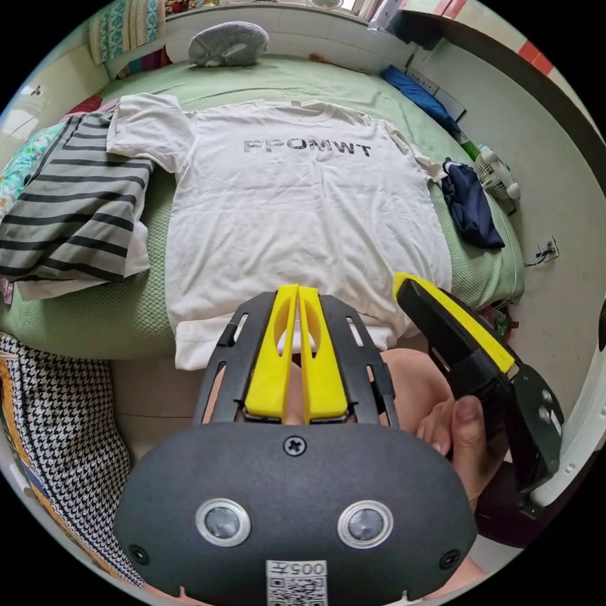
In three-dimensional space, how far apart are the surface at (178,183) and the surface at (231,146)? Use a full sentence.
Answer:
The distance from the surface at (178,183) to the surface at (231,146) is 17.1 cm.
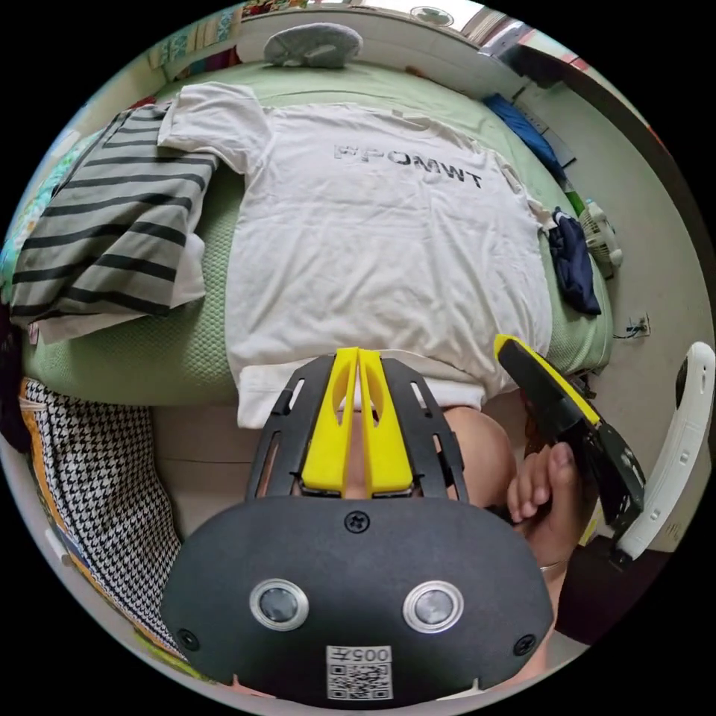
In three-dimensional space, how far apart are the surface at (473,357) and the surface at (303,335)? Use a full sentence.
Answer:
The distance from the surface at (473,357) to the surface at (303,335) is 27.8 cm.
